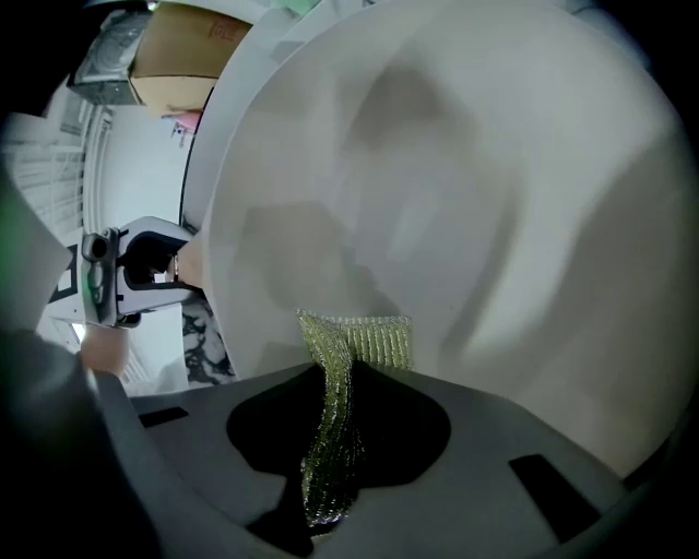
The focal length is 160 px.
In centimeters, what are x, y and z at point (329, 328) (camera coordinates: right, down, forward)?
(-1.2, 3.0, 10.3)

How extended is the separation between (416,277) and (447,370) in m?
0.08

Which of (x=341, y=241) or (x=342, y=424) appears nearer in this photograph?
(x=342, y=424)

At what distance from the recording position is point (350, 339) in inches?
4.10

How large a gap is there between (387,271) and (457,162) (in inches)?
4.25

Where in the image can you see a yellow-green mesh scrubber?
(344, 359)

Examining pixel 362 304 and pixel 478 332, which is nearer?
pixel 478 332

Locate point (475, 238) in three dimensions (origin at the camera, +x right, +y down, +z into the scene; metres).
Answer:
(0.092, -0.030, 0.100)

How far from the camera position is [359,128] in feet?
0.38

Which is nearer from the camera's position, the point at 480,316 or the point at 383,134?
the point at 480,316

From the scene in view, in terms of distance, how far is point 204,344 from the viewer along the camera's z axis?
0.12m

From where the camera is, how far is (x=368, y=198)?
0.14 metres

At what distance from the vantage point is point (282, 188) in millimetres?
119

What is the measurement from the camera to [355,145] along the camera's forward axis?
125 mm

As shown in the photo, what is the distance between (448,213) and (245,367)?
0.613ft

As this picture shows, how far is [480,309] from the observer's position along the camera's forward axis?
0.324ft

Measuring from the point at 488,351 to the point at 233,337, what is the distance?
0.18 meters

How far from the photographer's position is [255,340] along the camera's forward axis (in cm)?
10.8
